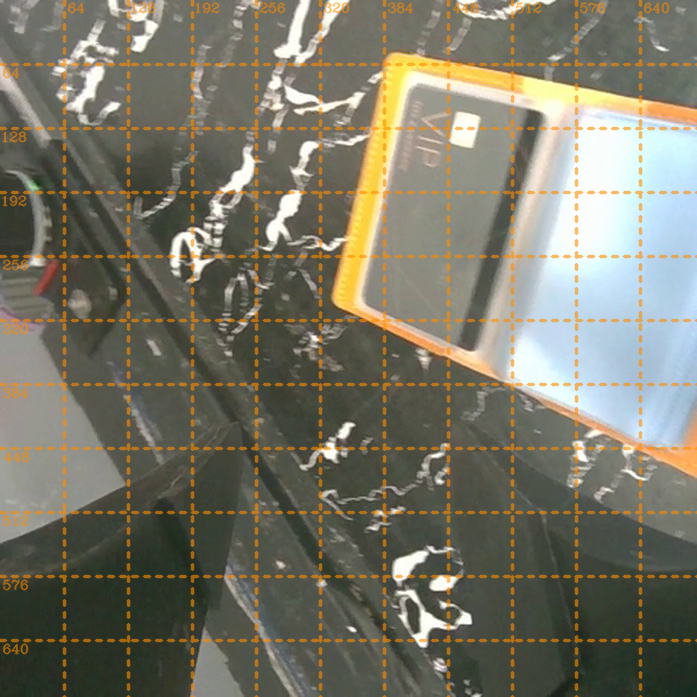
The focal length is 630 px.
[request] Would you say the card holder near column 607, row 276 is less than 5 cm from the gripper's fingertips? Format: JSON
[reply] {"value": false}
